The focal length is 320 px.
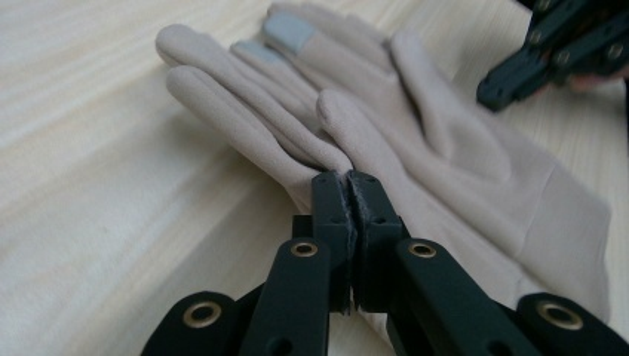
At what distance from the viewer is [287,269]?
65 millimetres

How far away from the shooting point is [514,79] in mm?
194

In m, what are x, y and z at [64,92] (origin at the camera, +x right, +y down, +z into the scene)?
(-0.110, -0.038, 0.140)

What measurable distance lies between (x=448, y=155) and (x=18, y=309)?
0.20 metres

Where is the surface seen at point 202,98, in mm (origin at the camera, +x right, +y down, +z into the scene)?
(-39, -28, 111)

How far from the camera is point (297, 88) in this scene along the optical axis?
172mm

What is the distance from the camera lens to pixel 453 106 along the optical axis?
0.636 ft

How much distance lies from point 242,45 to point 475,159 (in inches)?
5.77

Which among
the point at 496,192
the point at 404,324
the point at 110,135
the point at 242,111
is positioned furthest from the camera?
the point at 496,192

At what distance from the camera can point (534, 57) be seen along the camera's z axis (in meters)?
0.19

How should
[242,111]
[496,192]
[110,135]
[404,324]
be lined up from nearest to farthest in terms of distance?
1. [404,324]
2. [242,111]
3. [110,135]
4. [496,192]

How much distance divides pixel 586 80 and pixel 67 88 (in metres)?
0.28

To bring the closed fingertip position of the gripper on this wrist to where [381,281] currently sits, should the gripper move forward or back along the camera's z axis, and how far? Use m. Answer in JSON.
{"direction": "back", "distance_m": 0.034}

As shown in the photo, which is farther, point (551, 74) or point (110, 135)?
point (551, 74)

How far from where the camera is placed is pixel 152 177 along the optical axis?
0.445ft

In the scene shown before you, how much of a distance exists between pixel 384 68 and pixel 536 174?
117 millimetres

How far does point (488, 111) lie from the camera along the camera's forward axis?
0.21m

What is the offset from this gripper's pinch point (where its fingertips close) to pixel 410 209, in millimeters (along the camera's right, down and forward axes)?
(36, 8, 40)

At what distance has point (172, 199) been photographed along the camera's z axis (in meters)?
0.13

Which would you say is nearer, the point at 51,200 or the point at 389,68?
the point at 51,200

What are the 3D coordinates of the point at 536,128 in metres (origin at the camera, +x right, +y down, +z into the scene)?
(0.168, -0.038, 0.243)

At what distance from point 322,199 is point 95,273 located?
88 millimetres

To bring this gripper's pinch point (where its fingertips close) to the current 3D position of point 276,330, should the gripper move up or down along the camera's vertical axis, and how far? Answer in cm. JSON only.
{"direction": "down", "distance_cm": 1.7}

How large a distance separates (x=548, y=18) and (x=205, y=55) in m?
0.20

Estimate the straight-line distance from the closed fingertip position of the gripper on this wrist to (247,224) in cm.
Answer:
4.8

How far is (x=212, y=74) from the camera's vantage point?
136 mm

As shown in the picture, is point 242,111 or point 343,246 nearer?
point 343,246
